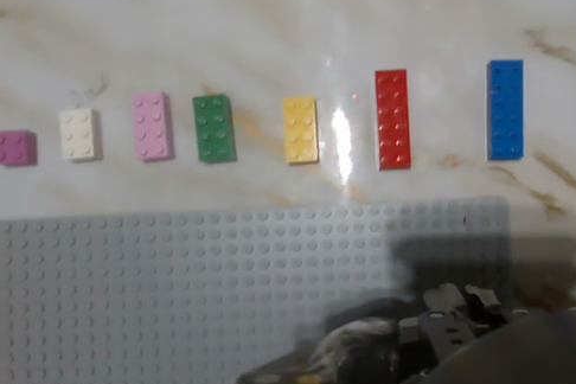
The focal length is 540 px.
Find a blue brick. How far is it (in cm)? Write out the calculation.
Pixel: (506, 109)
Edges: (505, 59), (505, 159)
Span in the image = 159 - 59 = 100 px
Actual span ≈ 4.9 cm
Depth = focal length × actual span / span in the image = 540 × 4.9 / 100 = 26.5 cm
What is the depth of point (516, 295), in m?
0.270
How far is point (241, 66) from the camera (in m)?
0.274
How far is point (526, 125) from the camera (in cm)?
27.3
